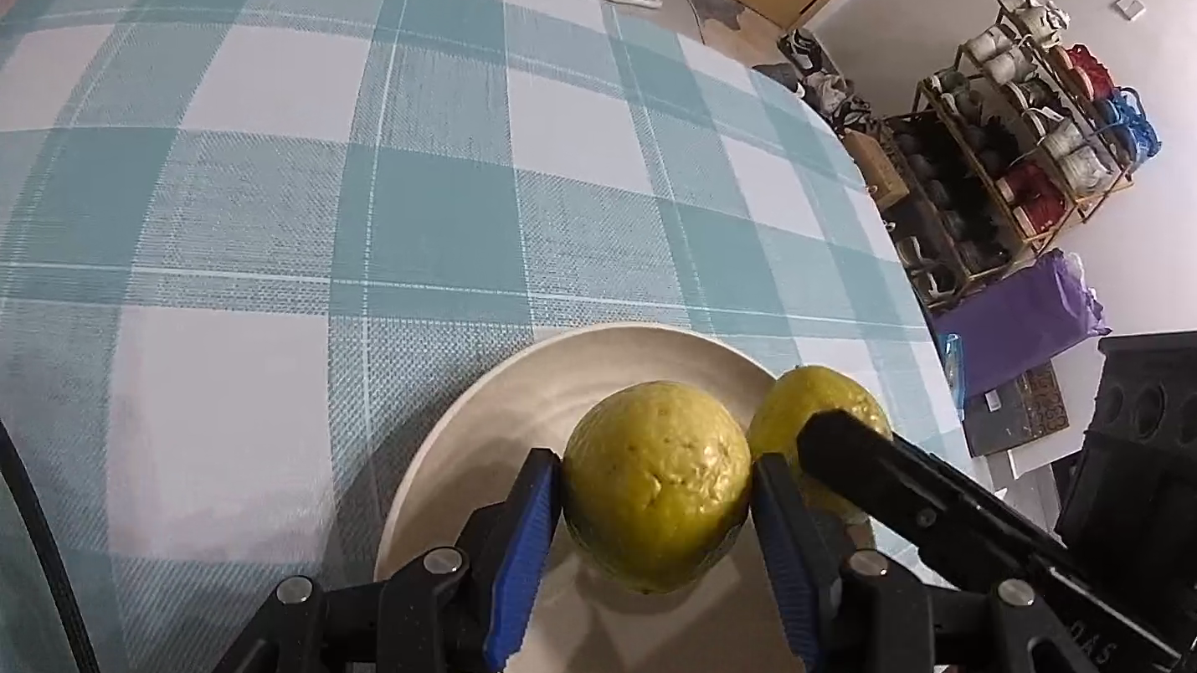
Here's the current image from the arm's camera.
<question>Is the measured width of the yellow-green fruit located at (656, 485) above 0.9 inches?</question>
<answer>Yep</answer>
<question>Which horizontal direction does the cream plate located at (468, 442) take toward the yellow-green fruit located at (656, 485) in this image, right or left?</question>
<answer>Right</answer>
